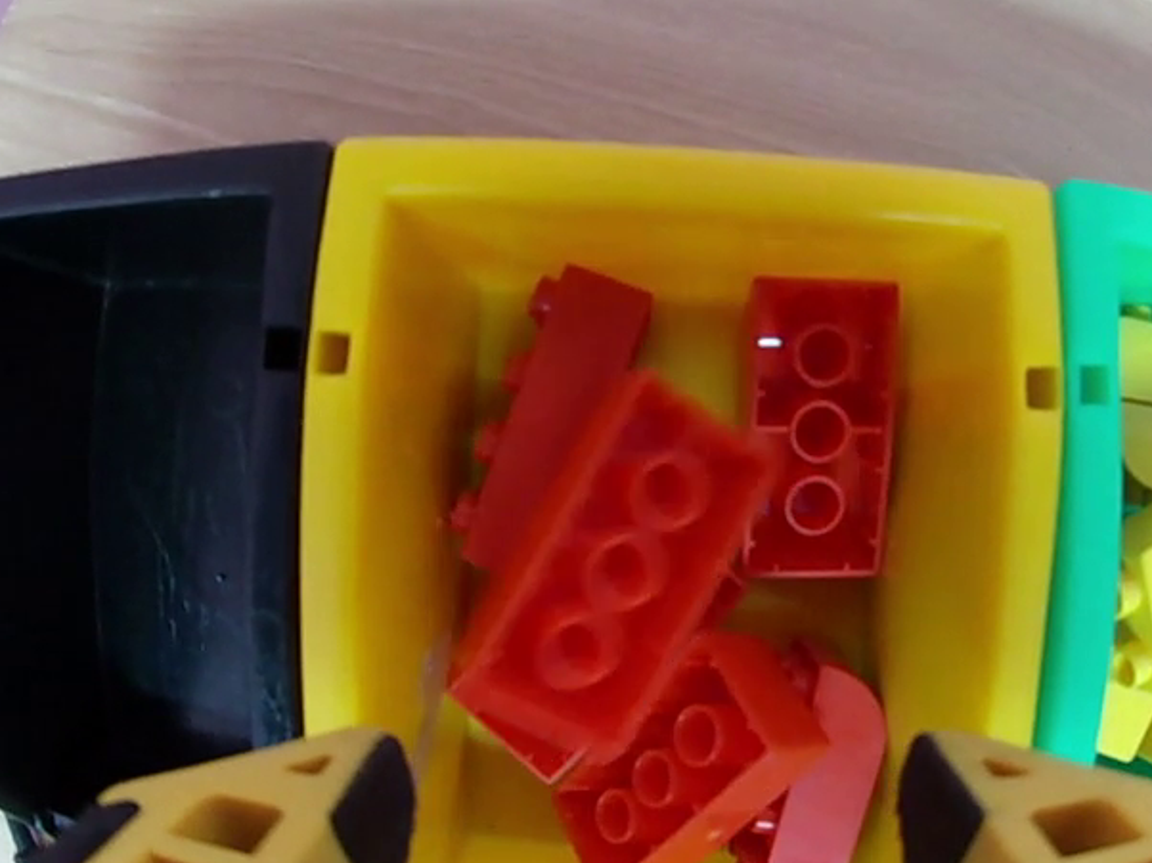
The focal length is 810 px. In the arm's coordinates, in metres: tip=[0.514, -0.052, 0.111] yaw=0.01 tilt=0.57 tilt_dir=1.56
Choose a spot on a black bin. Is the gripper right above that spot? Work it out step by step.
Black bin: pixel (108, 316)
Where the gripper would land: (658, 679)
Offset right in the image ≈ -0.160 m
Offset up in the image ≈ 0.075 m
Image right, in the arm's axes = (cos(yaw), sin(yaw)) = (cos(0.01), sin(0.01)) = (1.000, 0.010)
Image up, in the arm's axes = (-sin(yaw), cos(yaw)) = (-0.010, 1.000)
Move = offset right · image right + offset up · image up = -0.160 · (1.000, 0.010) + 0.075 · (-0.010, 1.000) = (-0.161, 0.073) m
Goal = tip + move = (0.514, -0.052) + (-0.161, 0.073) = (0.353, 0.021) m
Length of the move = √((-0.161)² + 0.073²) = 0.177 m
Lined up (within 0.02 m)? 0.177 ≥ 0.02, so no
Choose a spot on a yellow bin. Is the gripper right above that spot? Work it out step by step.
Yellow bin: pixel (443, 232)
Where the gripper would land: (658, 679)
Offset right in the image ≈ -0.038 m
Offset up in the image ≈ 0.077 m
Image right, in the arm's axes = (cos(yaw), sin(yaw)) = (cos(0.01), sin(0.01)) = (1.000, 0.010)
Image up, in the arm's axes = (-sin(yaw), cos(yaw)) = (-0.010, 1.000)
Move = offset right · image right + offset up · image up = -0.038 · (1.000, 0.010) + 0.077 · (-0.010, 1.000) = (-0.039, 0.077) m
Goal = tip + move = (0.514, -0.052) + (-0.039, 0.077) = (0.475, 0.025) m
Length of the move = √((-0.039)² + 0.077²) = 0.086 m
Lined up (within 0.02 m)? 0.086 ≥ 0.02, so no
